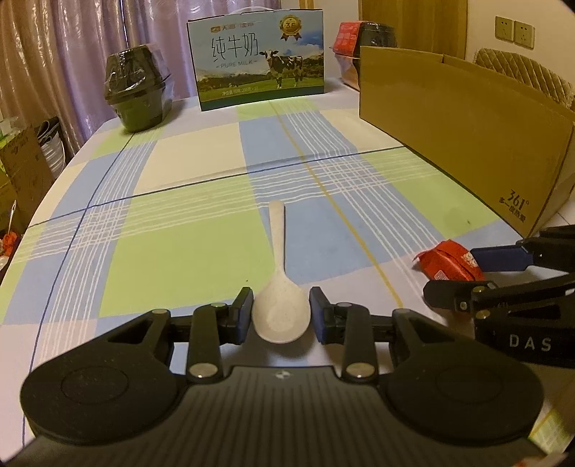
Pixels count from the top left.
How much distance separates the camera from pixel (x=503, y=326), in mm? Roughly is fine.
Depth: 75 millimetres.
From pixel (x=291, y=28), how far is pixel (x=132, y=54), in mm? Roughly is fine.
About 314 millimetres.
What is the distance between the camera and pixel (x=165, y=42), in mm? Roughly is fine.
Estimated at 1056 millimetres.
camera to pixel (x=402, y=343) distance pls
In mm, please. Roughly is fine.
Estimated at 75 millimetres.
how much deeper in the frame is pixel (x=132, y=54) than pixel (x=201, y=419)
In mm, please. Roughly is fine.
My estimate is 315 millimetres.
Who's closer to the camera, pixel (x=480, y=245) or pixel (x=291, y=28)?
Pixel (x=480, y=245).
Based on this photo, what's the distance between pixel (x=201, y=419) and pixel (x=402, y=343), in mm? Roughly is fine.
Roughly 64 millimetres in a straight line.
